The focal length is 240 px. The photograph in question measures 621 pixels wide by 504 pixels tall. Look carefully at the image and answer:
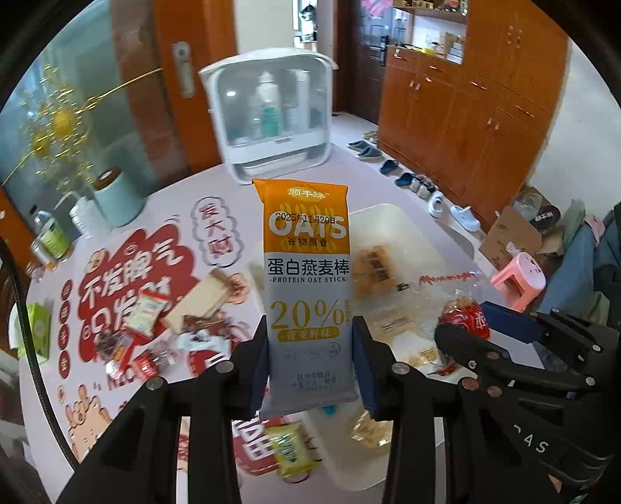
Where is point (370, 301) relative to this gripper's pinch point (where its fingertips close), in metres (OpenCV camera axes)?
(0.085, 0.018, 0.187)

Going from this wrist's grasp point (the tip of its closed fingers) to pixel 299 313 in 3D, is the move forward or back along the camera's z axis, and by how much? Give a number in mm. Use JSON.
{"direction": "back", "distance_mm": 27}

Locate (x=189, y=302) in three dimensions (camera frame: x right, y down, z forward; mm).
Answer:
(-188, 63, 341)

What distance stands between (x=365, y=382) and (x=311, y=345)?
0.031 meters

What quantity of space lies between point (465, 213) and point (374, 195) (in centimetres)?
138.3

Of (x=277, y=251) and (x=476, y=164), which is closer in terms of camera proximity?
(x=277, y=251)

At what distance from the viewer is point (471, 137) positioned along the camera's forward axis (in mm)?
1181

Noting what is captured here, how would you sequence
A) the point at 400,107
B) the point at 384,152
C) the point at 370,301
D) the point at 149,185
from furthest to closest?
the point at 384,152, the point at 400,107, the point at 149,185, the point at 370,301

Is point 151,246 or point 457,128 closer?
point 151,246

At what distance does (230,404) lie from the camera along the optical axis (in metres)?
0.065

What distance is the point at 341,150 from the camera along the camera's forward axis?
24.57 inches

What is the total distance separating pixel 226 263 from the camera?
0.402m

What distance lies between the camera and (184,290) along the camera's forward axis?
1.206 feet

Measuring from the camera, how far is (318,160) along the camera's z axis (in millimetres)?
560

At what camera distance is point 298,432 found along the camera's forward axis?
23.6 centimetres

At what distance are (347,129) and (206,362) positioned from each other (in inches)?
106.85

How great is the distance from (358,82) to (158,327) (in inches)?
126.18

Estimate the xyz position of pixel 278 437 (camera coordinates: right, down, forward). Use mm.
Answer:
(-37, 210, 228)

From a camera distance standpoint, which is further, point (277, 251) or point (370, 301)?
point (370, 301)

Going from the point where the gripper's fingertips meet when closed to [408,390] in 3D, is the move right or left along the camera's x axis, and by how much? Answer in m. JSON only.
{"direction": "right", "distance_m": 0.033}

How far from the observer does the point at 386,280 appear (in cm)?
32.2

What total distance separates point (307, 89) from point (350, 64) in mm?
2883

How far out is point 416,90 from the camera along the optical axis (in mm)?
1344

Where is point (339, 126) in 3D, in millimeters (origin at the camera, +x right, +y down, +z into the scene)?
(351, -1578, 2438)

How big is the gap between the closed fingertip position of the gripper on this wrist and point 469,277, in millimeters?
129

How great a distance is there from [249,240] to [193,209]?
0.181 m

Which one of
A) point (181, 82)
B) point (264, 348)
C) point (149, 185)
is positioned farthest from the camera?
point (149, 185)
